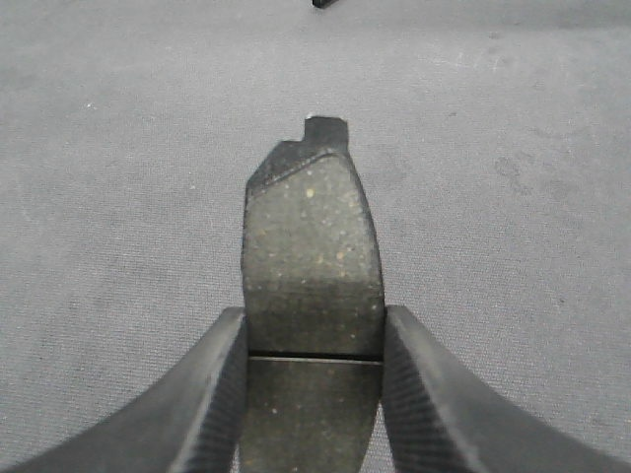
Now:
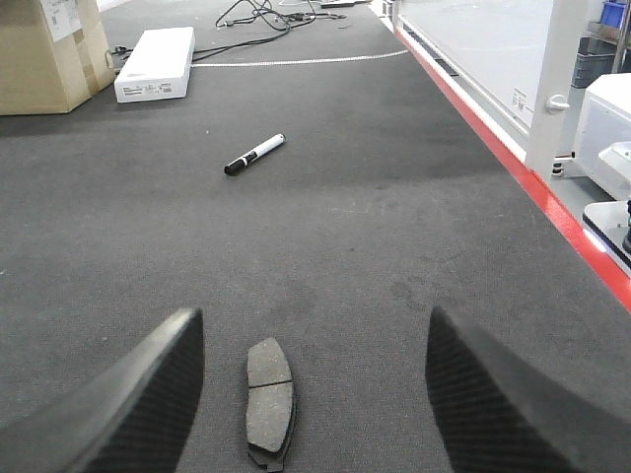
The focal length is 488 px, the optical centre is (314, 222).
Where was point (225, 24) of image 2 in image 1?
out of view
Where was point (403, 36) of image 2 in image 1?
out of view
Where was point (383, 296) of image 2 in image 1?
[484, 172]
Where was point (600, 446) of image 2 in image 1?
on the gripper
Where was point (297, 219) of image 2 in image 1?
[393, 70]
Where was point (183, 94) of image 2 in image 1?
out of view
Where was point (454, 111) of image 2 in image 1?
out of view
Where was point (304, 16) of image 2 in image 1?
out of view
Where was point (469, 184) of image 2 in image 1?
[606, 40]
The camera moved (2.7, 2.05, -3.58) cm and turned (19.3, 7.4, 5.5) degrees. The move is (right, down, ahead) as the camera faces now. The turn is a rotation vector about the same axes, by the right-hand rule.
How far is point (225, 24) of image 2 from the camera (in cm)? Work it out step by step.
Match in image 1: out of view, so can't triangulate
Estimated depth ~ 179.0 cm
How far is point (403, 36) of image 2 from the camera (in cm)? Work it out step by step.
Match in image 1: out of view, so can't triangulate
Estimated depth ~ 143.3 cm
